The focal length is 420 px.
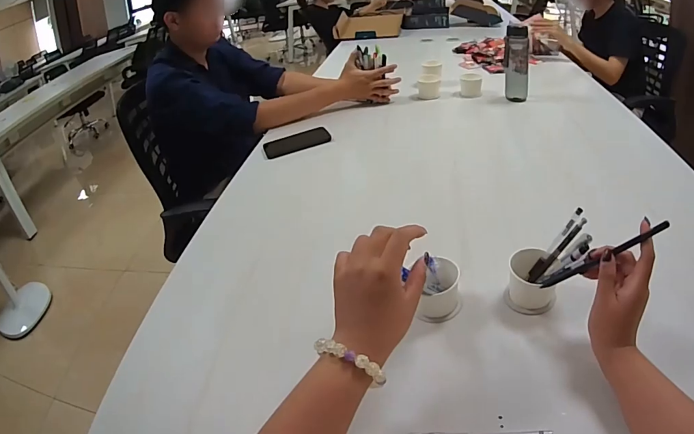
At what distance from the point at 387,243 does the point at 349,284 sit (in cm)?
5.0

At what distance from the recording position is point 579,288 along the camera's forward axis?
1.646 ft

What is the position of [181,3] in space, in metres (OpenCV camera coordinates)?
(-0.464, -0.539, 0.946)

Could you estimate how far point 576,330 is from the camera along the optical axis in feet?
1.44

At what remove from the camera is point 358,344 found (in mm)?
346

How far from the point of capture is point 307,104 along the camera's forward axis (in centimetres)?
109.4

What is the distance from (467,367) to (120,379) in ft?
1.44

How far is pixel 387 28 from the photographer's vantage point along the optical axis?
1.84 m

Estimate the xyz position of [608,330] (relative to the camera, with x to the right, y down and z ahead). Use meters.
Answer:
(0.255, 0.121, 0.351)

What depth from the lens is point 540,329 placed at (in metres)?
0.45

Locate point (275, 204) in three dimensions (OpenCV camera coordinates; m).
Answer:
(-0.131, -0.022, 0.766)

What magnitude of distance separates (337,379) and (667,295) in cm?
40.1

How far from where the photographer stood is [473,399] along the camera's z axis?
39.7 cm

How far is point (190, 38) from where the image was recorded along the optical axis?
39.86 inches

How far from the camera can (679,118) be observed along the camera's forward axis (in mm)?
1311
